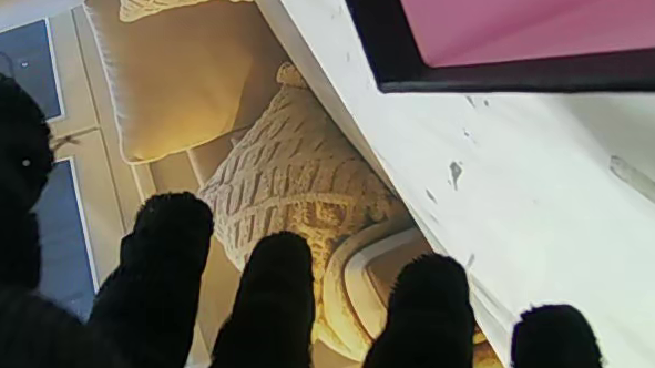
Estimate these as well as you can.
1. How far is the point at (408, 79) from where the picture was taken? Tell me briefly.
Looks like 6.4 in.
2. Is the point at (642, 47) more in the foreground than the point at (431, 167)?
yes
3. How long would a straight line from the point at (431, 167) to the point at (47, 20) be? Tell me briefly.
Just about 23.3 in.
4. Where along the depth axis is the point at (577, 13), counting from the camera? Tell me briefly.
That's 6.7 in.
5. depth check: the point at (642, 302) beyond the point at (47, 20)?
no
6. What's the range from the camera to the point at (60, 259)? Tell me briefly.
Depth: 21.8 in.
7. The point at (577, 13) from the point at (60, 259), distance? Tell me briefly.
I'd say 20.2 in.
